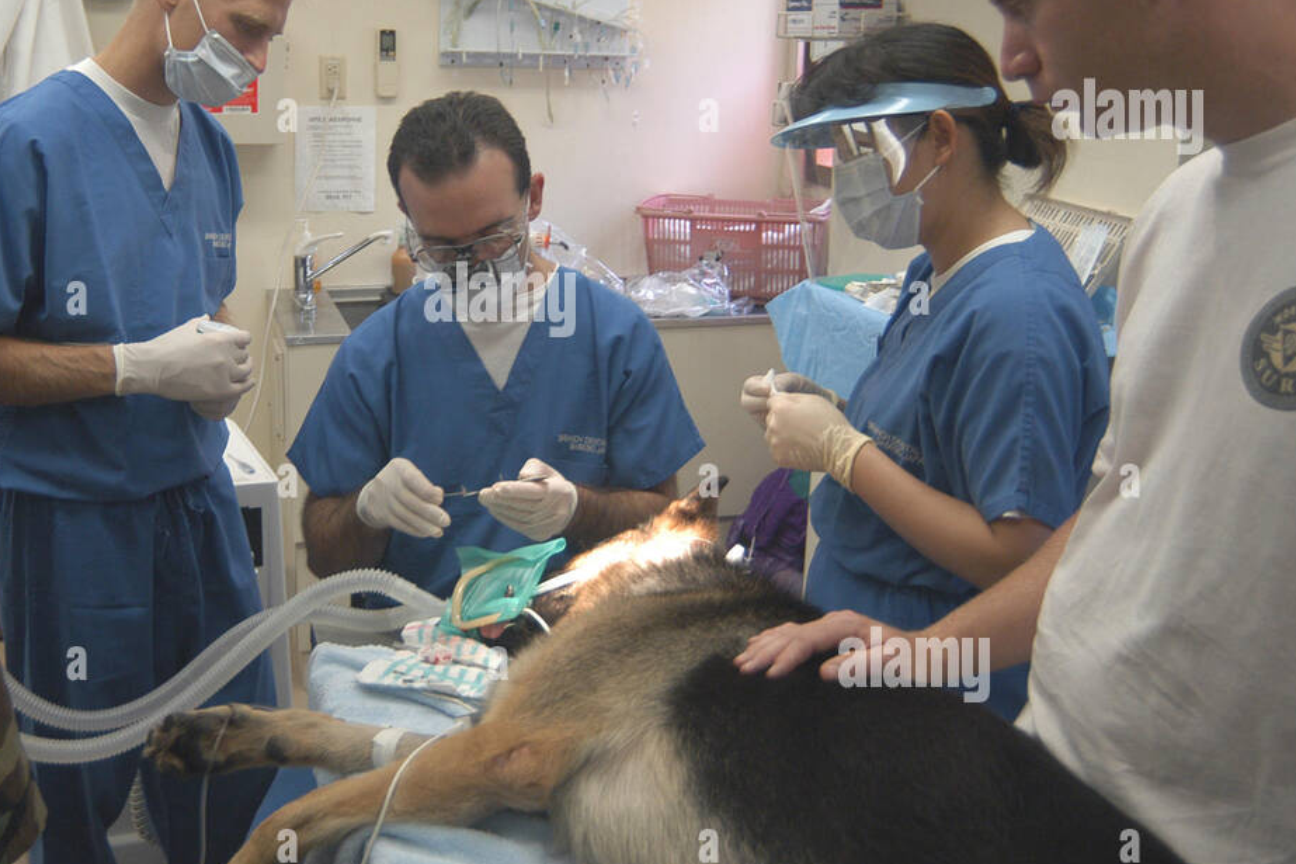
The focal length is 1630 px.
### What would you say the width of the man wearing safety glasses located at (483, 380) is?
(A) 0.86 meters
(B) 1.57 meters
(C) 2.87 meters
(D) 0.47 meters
(D)

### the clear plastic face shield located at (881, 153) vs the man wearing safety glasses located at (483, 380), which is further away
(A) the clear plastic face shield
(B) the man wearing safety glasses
(B)

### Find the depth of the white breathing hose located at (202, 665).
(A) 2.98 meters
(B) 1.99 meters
(B)

